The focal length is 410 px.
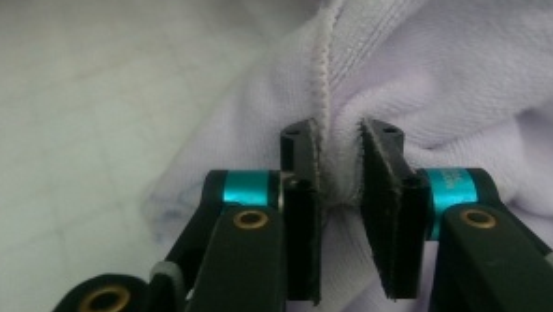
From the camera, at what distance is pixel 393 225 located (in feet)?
0.260

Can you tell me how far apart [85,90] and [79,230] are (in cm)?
7.5

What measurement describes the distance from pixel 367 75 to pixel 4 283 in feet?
0.501

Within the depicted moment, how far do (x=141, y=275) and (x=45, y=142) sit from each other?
82 millimetres

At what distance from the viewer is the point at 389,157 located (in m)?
0.087

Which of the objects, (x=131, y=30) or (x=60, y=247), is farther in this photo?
(x=131, y=30)

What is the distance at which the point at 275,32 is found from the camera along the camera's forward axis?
0.223 metres

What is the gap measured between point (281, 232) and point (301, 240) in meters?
0.015

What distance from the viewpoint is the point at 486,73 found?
126 mm

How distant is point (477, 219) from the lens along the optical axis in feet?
0.230

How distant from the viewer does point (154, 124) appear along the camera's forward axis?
0.634 feet

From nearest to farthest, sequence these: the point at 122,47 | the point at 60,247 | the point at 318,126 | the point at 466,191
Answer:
the point at 466,191
the point at 318,126
the point at 60,247
the point at 122,47

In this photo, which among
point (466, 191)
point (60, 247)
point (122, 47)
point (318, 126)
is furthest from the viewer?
point (122, 47)

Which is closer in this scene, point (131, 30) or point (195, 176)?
point (195, 176)

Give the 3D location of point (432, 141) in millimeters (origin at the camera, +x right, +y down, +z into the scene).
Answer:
(52, -5, 132)

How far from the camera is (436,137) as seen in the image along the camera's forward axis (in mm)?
132

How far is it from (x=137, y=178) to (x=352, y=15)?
114mm

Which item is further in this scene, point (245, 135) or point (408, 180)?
point (245, 135)

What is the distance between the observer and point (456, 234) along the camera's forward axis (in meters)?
0.065

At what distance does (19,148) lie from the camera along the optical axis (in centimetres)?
18.9

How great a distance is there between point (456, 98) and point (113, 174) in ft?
0.466

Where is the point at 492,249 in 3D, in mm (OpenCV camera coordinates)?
(33, 14, 61)

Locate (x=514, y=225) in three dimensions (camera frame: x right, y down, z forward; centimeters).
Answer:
(4.0, 1.2, 6.6)
